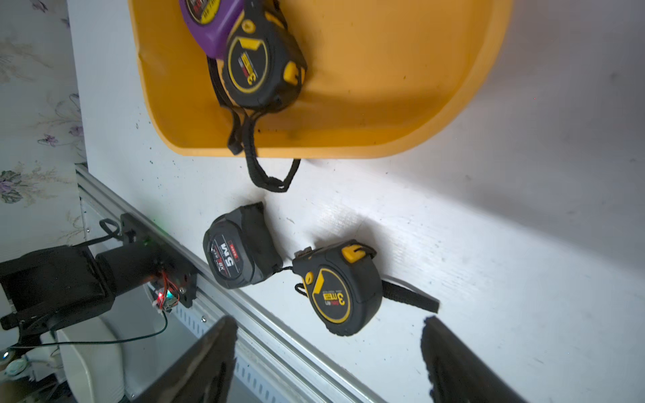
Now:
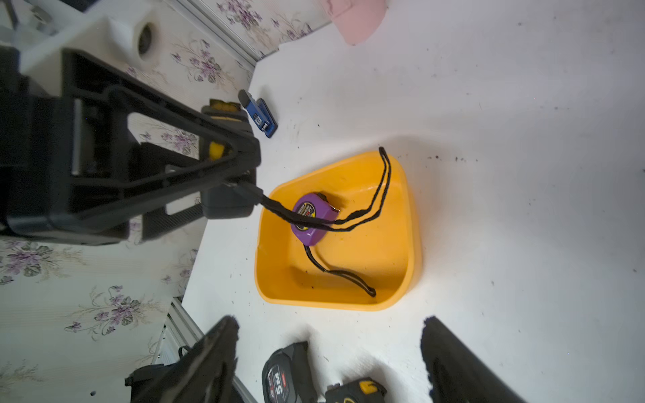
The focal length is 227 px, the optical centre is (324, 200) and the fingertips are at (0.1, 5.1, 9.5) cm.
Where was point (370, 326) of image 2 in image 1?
[355, 175]
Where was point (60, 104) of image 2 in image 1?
out of view
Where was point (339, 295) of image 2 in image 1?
[305, 137]
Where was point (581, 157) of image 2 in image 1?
out of view
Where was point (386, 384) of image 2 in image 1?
[375, 245]
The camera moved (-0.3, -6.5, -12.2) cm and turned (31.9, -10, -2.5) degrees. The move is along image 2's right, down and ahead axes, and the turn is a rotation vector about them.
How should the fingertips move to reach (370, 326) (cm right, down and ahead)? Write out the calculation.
In image 1: (355, 175)
Lens distortion: small
With the camera's turn undone = (355, 175) rotated by (-31.9, 10, 2.5) degrees = (402, 314)
Parallax in x = 402 - 370 = 32 px
Pixels from centre = 402 - 324 = 78 px
Depth = (focal length · move right - pixels from centre · move ahead) / parallax = (227 · (-0.3) - 78 · (-12.2)) / 32 = (-68.1 - (-951.6)) / 32 = 883.5 / 32 = 27.6 cm
Right of the camera ≈ 5.6 cm
Down from the camera ≈ 14.3 cm
From the fingertips = (right, down, depth) - fingertips = (5.6, 14.3, 27.6) - (0.1, 5.1, 9.5) = (5.5, 9.2, 18.1) cm
Between the fingers? no
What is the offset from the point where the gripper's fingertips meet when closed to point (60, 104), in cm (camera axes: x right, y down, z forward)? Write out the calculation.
In image 1: out of view, so can't triangulate
Estimated depth ≈ 8.2 cm
Right of the camera ≈ -9.6 cm
Down from the camera ≈ -3.2 cm
From the fingertips = (right, down, depth) - fingertips = (-9.6, -3.2, 8.2) - (0.1, 5.1, 9.5) = (-9.7, -8.3, -1.3) cm
Between the fingers? no
